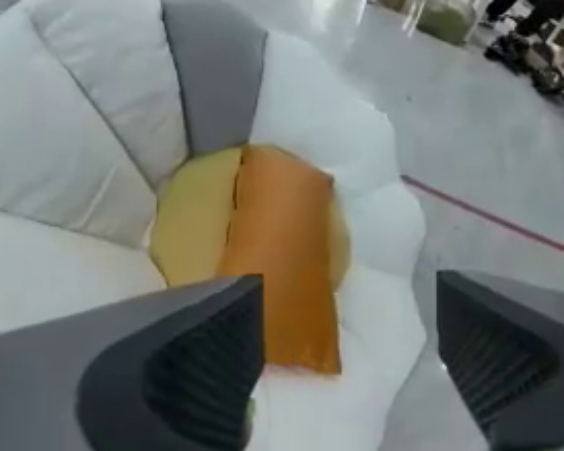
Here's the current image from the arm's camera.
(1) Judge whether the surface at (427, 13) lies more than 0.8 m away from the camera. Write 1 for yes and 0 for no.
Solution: 1
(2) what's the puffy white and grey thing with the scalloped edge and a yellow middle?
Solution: it looks like a big padded flower-shaped cushion.
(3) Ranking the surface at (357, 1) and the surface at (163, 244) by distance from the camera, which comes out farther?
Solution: The surface at (357, 1)
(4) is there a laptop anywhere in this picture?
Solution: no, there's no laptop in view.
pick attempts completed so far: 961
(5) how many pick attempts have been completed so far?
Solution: 961 pick attempts have been completed so far.
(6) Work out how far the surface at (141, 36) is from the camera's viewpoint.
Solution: 0.44 m
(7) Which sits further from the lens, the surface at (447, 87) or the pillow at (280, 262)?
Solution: The surface at (447, 87)
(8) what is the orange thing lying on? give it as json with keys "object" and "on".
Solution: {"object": "orange thing", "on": "padded flower-shaped cushion"}
